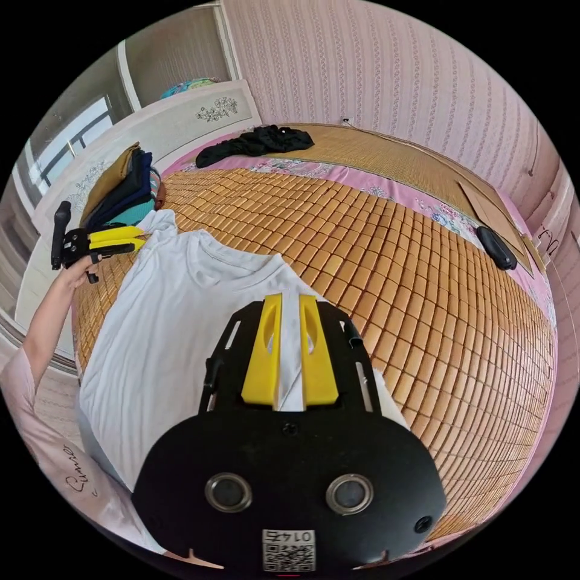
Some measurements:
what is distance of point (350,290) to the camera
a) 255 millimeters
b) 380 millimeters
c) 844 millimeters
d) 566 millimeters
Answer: a
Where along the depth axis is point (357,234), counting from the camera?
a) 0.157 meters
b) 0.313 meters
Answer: b
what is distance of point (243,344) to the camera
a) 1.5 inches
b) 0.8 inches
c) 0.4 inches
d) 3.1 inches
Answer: d
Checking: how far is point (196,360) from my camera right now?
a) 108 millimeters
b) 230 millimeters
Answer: b
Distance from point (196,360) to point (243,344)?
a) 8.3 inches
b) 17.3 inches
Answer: a
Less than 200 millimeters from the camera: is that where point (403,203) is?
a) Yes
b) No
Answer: b
